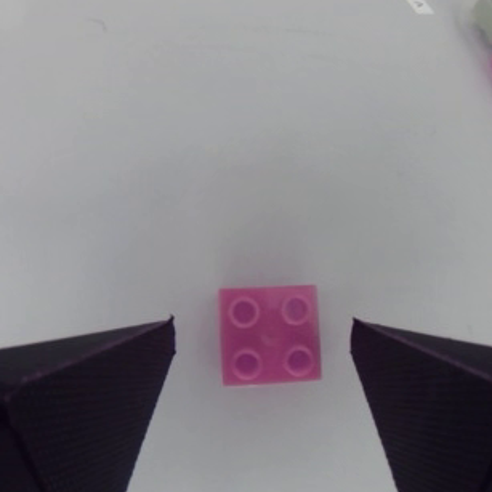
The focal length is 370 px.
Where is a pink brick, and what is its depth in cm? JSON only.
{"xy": [270, 334], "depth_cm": 11.0}
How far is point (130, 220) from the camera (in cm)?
13.4
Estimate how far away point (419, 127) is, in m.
0.16
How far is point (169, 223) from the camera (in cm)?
13.5
